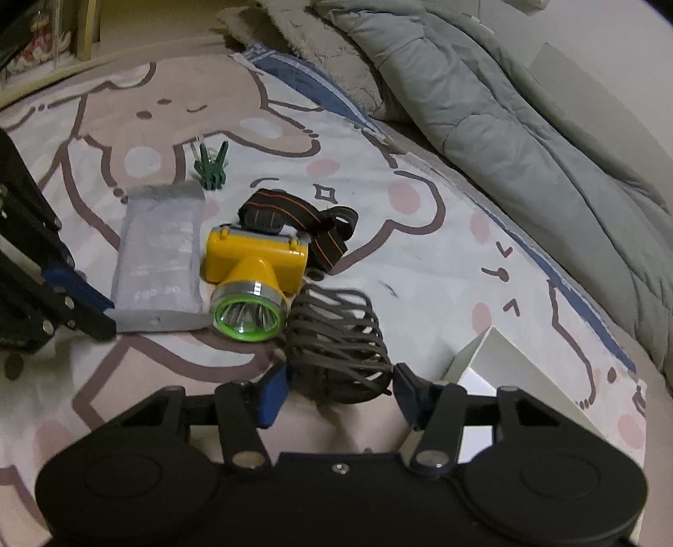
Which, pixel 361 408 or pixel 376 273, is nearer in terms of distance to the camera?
pixel 361 408

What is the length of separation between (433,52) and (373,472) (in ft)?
2.252

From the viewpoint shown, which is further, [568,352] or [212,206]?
[568,352]

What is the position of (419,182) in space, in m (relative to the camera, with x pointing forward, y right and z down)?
(0.377, 0.098, -0.141)

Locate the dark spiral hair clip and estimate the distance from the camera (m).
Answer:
(336, 341), 0.160 m

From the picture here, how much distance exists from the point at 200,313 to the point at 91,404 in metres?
0.098

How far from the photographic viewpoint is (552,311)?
0.337 metres

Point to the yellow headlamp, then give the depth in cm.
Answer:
(252, 274), 19.9 cm

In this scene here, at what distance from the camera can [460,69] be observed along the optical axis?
0.499 m

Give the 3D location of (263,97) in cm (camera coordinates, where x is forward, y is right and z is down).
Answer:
(42.2, -12.8, -31.3)

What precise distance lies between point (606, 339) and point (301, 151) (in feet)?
1.771

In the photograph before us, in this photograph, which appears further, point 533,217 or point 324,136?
point 533,217

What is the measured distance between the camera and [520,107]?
528mm

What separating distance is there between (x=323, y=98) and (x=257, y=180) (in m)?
0.270

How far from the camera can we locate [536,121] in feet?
1.698

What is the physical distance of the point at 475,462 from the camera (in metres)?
0.052

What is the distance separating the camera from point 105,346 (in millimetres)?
161

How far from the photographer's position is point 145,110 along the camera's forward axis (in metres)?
0.311

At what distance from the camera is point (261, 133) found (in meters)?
0.371
